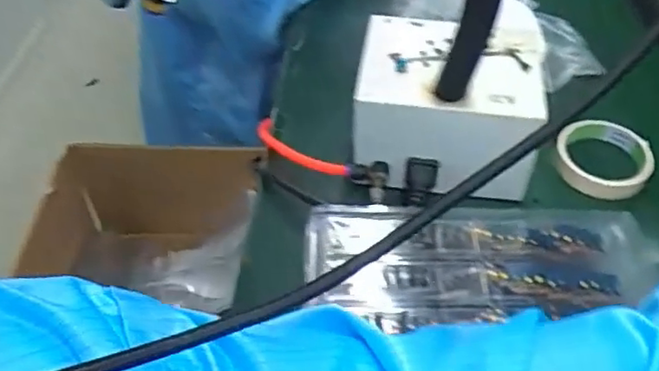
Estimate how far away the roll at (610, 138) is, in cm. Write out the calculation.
Edge pixels: (553, 160), (655, 160)
Real size ≈ 10.0 cm
Size in the image = 655 − 553 = 102 px
Focal length ≈ 620 px
Depth = focal length × real size ÷ size in the image = 620 × 10.0 ÷ 102 = 60.8 cm
